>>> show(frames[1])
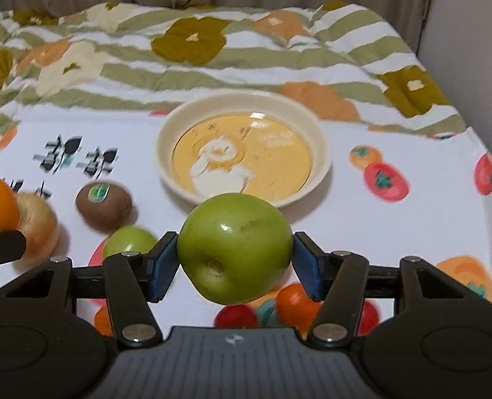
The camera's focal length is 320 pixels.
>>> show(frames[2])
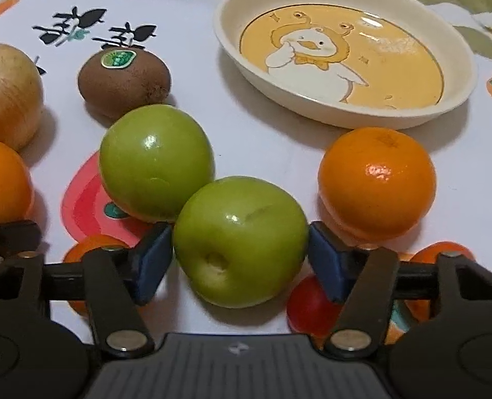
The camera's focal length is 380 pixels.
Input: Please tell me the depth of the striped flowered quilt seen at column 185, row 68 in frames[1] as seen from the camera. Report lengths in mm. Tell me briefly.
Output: Roughly 856 millimetres.
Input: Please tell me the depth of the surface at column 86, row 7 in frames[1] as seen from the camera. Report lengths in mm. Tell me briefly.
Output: Roughly 1217 millimetres.
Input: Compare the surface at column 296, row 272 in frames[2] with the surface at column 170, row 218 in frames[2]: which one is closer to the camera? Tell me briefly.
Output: The surface at column 296, row 272 in frames[2] is closer.
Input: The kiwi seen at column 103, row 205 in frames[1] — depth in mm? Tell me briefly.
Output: Its depth is about 294 millimetres.
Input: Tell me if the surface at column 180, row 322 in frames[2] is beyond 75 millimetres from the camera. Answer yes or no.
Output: yes
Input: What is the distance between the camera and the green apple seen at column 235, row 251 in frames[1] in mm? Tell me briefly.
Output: The green apple seen at column 235, row 251 in frames[1] sits about 122 millimetres away.
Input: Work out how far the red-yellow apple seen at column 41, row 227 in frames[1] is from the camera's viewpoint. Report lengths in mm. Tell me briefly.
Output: The depth is 258 millimetres.
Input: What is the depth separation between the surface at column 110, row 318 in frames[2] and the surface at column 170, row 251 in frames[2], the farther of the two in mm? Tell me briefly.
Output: It's 70 millimetres deeper.
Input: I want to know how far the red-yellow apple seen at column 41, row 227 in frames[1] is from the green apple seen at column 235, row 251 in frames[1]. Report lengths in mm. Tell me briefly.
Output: About 229 millimetres, straight-line.
